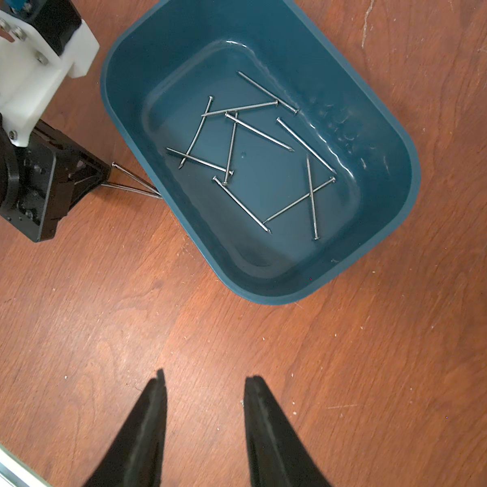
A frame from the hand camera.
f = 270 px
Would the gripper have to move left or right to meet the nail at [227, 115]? Right
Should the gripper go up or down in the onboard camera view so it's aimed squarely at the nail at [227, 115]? Up
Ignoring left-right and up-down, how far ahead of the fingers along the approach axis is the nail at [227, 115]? ~22.8 cm
